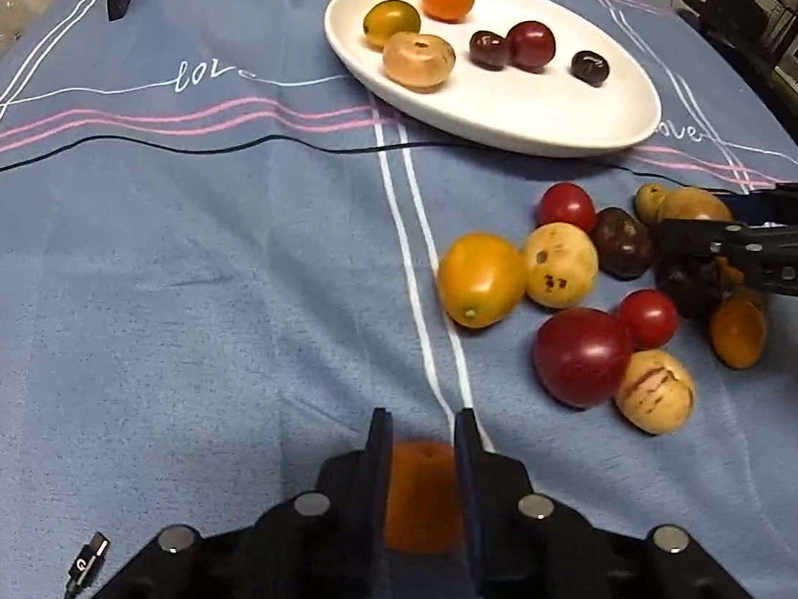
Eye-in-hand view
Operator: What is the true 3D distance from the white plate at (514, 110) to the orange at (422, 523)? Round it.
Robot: 26 cm.
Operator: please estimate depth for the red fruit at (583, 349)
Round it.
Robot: 16 cm.
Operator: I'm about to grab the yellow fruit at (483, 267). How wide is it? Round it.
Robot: 4 cm.
